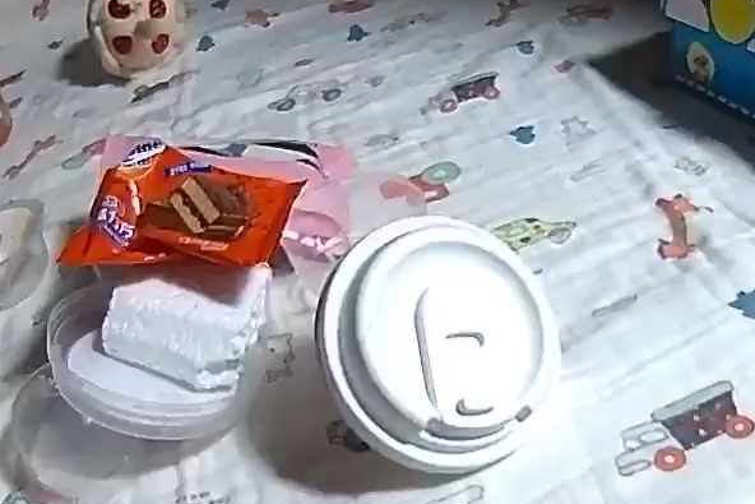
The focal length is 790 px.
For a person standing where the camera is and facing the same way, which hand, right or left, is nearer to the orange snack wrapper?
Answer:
Left.
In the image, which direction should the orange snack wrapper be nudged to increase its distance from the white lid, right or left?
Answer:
Left.
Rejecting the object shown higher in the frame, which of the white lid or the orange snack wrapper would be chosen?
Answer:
The white lid.
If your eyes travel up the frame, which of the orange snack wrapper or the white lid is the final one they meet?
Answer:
The orange snack wrapper.
